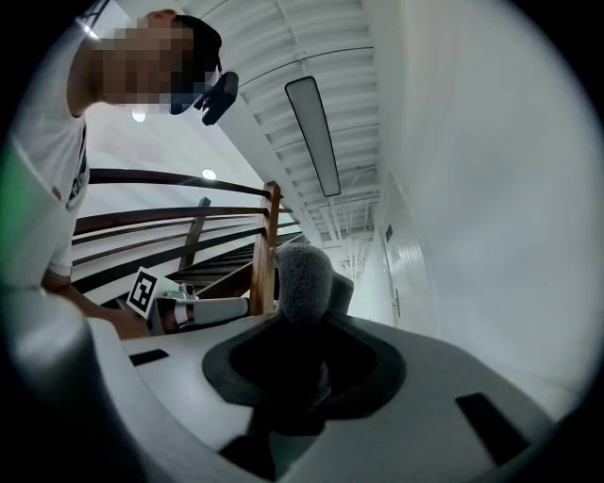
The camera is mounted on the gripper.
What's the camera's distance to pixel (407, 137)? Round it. ~0.7 metres
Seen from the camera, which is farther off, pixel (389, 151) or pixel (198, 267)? pixel (198, 267)
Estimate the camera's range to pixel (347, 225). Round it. ~2.9 metres
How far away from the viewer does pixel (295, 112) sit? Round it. ~0.8 metres
